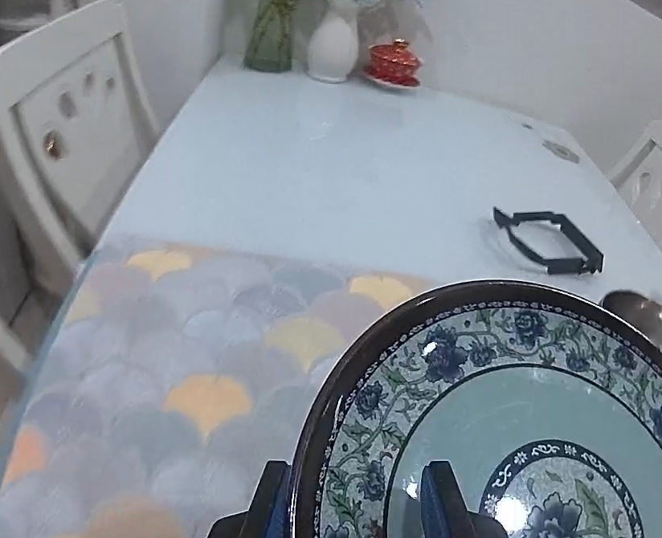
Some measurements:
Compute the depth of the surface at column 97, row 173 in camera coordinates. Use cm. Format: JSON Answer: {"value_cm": 59.1}
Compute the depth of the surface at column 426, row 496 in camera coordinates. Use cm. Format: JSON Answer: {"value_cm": 10.3}
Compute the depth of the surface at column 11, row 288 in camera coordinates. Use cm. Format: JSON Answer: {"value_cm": 116.0}
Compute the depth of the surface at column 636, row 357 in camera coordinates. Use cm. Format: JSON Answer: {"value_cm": 15.9}
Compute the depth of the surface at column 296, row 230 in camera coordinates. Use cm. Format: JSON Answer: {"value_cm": 49.1}
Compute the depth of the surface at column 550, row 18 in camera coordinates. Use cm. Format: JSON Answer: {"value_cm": 87.3}
